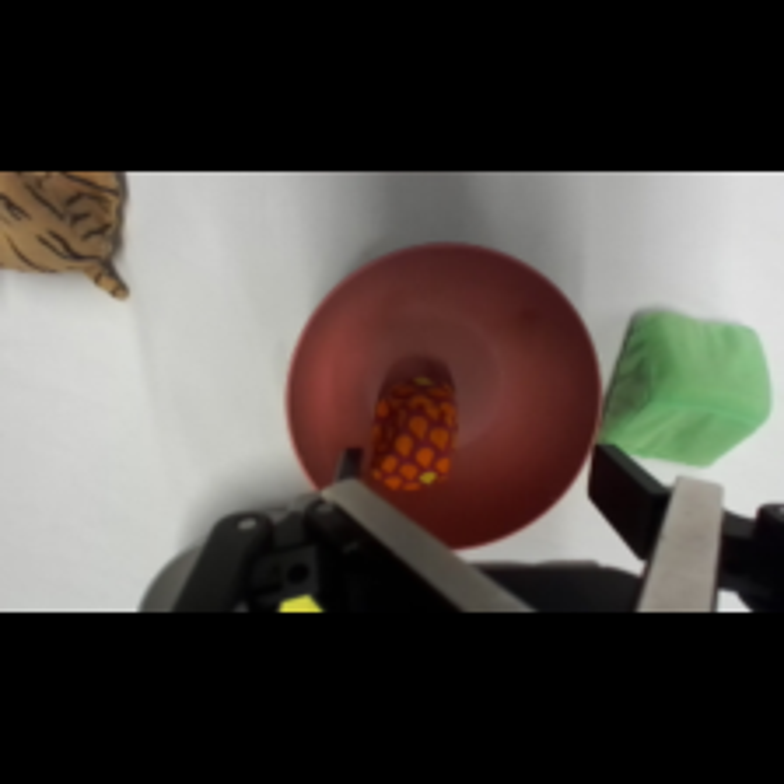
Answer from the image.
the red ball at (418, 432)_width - 4.9 cm.
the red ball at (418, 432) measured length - 7.2 cm.
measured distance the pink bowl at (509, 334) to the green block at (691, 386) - 10.6 cm.
